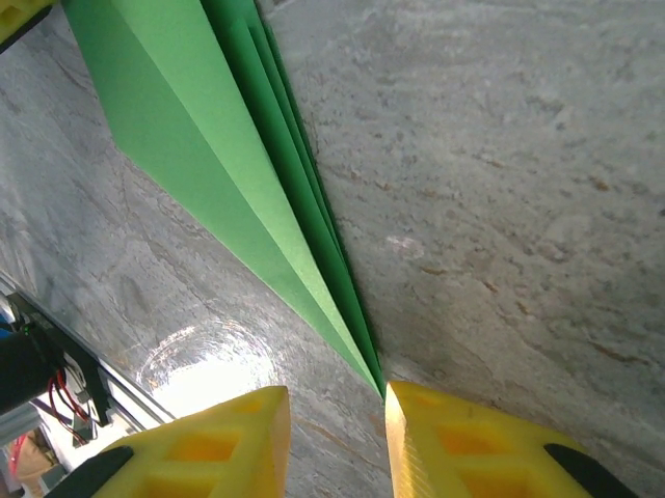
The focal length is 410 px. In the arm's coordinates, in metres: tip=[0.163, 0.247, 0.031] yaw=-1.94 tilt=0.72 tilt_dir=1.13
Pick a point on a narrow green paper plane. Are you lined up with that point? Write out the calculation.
Narrow green paper plane: pixel (190, 80)
Where the gripper would land if it went straight down: (382, 364)
Offset right in the image ≈ -0.064 m
Offset up in the image ≈ 0.069 m
Image right, in the arm's axes = (cos(yaw), sin(yaw)) = (cos(-1.94), sin(-1.94)) = (-0.361, -0.933)
Image up, in the arm's axes = (-sin(yaw), cos(yaw)) = (0.933, -0.361)
Move = offset right × image right + offset up × image up = -0.064 × (-0.361, -0.933) + 0.069 × (0.933, -0.361) = (0.087, 0.035) m
Goal = tip + move = (0.163, 0.247) + (0.087, 0.035) = (0.250, 0.282) m
Distance to move = √(0.087² + 0.035²) = 0.094 m
Lined up (within 0.02 m)? 0.094 ≥ 0.02, so no
